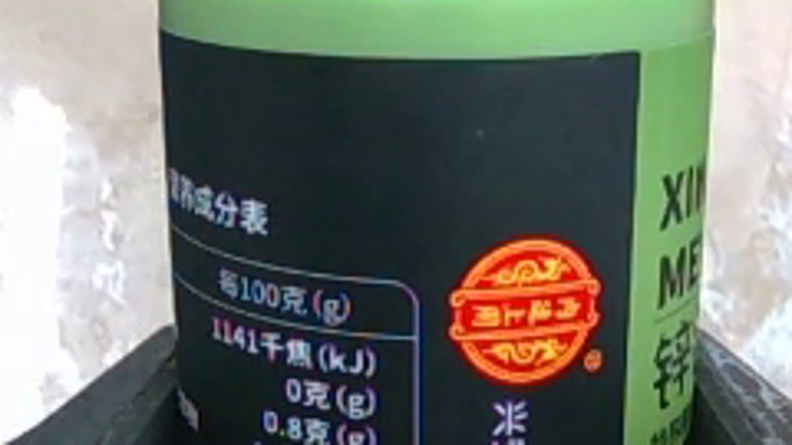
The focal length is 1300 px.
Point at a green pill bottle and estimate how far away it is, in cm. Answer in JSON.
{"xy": [437, 8], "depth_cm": 9.4}
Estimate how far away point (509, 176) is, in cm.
9.8
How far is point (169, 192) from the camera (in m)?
0.113
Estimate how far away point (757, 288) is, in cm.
39.1
